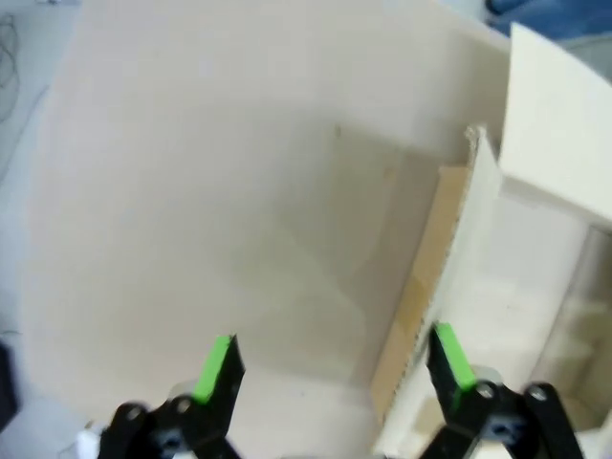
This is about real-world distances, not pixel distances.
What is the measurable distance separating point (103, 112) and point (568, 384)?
0.678m

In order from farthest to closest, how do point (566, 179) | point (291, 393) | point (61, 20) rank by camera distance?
point (61, 20)
point (291, 393)
point (566, 179)

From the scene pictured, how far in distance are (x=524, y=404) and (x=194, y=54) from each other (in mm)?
339

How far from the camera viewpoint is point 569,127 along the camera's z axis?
207mm

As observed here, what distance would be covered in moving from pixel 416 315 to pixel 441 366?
0.572 feet

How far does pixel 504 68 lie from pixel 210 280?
367mm

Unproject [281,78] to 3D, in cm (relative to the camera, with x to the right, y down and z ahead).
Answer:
(-2.8, -14.9, 28.1)

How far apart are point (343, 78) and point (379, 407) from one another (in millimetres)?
318

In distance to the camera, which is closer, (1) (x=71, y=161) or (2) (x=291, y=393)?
(1) (x=71, y=161)

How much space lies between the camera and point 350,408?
14.37 inches

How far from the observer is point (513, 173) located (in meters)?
0.211

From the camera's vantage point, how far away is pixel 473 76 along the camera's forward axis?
288 mm

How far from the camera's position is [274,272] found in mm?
320

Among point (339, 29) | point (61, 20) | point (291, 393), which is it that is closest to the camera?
point (339, 29)

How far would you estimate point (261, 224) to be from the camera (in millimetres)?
309

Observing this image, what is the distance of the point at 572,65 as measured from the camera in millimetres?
200

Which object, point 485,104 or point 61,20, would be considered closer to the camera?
point 485,104

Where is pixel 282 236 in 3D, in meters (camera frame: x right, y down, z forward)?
(-0.028, -0.009, 0.313)

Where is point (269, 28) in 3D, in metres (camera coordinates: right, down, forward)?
(-0.040, -0.198, 0.269)

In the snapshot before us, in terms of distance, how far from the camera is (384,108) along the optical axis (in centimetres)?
29.2

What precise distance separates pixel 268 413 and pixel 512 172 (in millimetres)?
341

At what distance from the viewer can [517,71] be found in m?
0.201

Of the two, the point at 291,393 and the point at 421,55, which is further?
the point at 291,393
